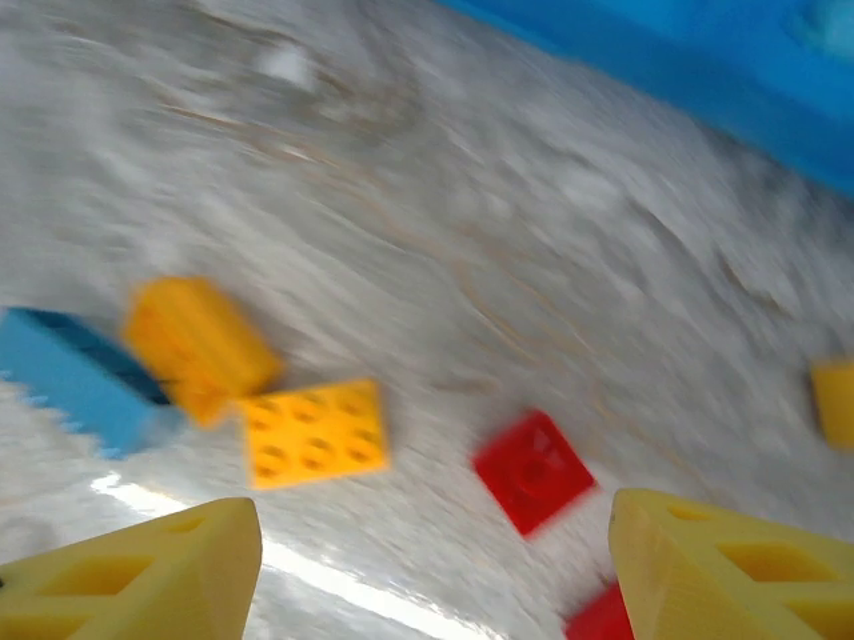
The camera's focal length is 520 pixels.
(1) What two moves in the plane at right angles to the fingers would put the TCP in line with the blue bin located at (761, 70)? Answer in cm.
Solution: right 9.8, up 7.4
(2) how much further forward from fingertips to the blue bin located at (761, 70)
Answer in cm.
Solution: 10.0
